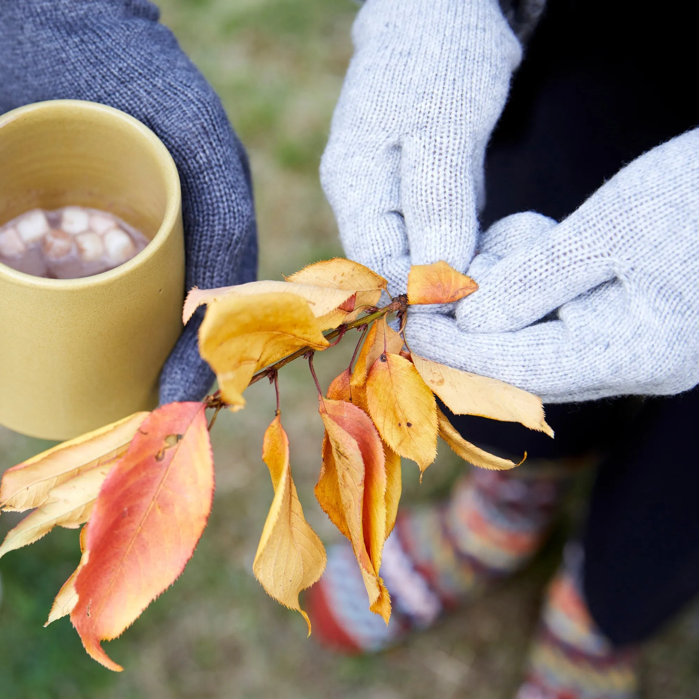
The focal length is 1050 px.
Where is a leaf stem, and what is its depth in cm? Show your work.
Location: (334, 333)
Edges: (249, 383), (406, 298)
Size in pixels = sqrt((406 - 249)^2 + (383 - 298)^2) = 179 px
Physical size: about 8.3 cm
Depth = focal length * physical size / size in pixels = 1050 * 8.3 / 179 = 48.7 cm
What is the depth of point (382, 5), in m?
0.605
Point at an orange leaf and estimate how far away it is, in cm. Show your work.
Location: (144, 524)
Edges: (89, 654), (196, 402)
Size in pixels = sqrt((196 - 89)^2 + (654 - 402)^2) = 274 px
Physical size: about 10.9 cm
Depth = focal length * physical size / size in pixels = 1050 * 10.9 / 274 = 41.8 cm
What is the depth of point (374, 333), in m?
0.482
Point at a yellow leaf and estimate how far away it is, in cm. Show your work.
Location: (355, 490)
Edges: (339, 400), (387, 622)
Size in pixels = sqrt((387 - 339)^2 + (622 - 400)^2) = 227 px
Physical size: about 9.8 cm
Depth = focal length * physical size / size in pixels = 1050 * 9.8 / 227 = 45.3 cm
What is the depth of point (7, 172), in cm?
53.4
